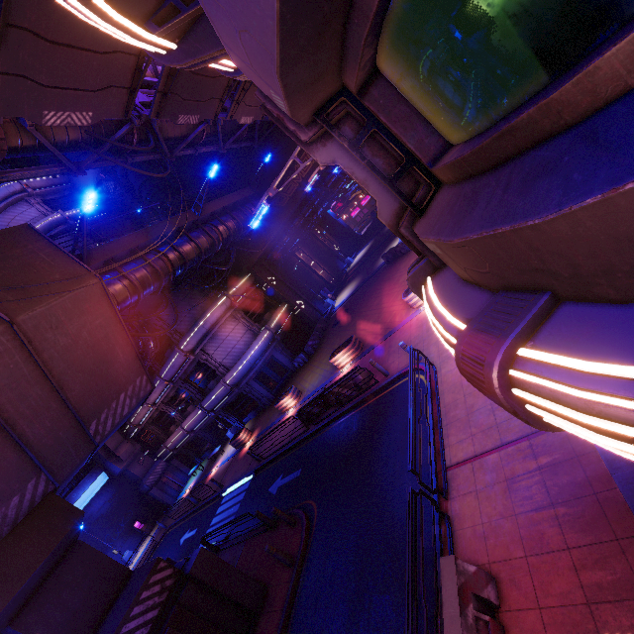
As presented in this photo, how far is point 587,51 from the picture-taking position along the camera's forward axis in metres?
1.54

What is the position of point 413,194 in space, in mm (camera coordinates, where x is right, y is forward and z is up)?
(1227, 4027, 1554)

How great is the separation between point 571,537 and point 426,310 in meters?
4.72

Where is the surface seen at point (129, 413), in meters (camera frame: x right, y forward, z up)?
(-7.26, 12.26, -3.73)

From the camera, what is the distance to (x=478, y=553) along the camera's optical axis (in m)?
6.07

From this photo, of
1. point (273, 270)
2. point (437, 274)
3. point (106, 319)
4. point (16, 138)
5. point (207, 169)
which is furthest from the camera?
point (273, 270)

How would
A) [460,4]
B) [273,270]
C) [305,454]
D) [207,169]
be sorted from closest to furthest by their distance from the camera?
1. [460,4]
2. [305,454]
3. [207,169]
4. [273,270]

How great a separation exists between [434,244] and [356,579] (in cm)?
919

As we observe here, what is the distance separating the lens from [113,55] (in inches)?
302

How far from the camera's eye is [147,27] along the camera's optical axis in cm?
304

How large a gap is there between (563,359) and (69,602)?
12891mm

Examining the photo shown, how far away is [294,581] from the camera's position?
9.86 m

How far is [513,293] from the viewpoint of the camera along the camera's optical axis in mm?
2324

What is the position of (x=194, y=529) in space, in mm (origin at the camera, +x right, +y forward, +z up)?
(-8599, 22281, -14935)

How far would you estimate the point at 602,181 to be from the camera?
135cm

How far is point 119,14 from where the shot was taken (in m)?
2.79

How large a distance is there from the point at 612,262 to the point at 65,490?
43177 millimetres

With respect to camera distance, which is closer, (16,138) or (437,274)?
(437,274)

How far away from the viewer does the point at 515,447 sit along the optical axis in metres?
6.90

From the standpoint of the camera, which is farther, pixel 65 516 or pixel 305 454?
pixel 305 454

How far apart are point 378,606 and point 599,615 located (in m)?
4.56

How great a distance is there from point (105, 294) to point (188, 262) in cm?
636

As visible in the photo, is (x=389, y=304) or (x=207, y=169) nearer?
(x=389, y=304)
